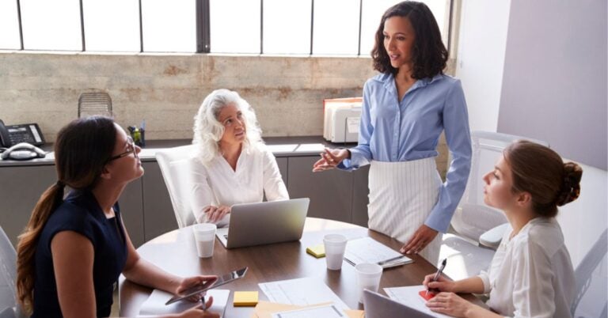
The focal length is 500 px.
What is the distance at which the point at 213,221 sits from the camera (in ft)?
6.99

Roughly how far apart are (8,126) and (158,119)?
96 centimetres

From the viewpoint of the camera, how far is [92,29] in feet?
11.7

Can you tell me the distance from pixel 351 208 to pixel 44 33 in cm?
250

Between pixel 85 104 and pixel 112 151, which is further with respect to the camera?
pixel 85 104

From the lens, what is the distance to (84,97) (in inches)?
134

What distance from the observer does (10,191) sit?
9.73 ft

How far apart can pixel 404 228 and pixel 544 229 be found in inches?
28.9

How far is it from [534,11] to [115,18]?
2.84 m

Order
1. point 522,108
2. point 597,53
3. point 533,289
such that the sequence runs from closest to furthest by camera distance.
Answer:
point 533,289
point 597,53
point 522,108

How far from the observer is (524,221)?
4.88ft

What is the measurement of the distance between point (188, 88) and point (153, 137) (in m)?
0.44

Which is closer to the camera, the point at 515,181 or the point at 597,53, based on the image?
the point at 515,181

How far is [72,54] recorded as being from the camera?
341 cm

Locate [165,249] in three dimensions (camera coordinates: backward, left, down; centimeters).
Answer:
(-188, 52, 34)

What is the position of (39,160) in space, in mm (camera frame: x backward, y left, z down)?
(-2965, 1579, 12)

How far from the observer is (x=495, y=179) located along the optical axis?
155cm

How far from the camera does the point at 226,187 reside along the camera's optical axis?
237 cm

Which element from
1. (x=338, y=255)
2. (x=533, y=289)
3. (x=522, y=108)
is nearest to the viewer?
(x=533, y=289)

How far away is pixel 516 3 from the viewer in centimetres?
330

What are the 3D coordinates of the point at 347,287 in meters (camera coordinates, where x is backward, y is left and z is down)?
(-1.58, -0.14, 0.41)

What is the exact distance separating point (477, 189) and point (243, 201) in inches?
47.8

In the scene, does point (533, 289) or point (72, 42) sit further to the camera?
point (72, 42)
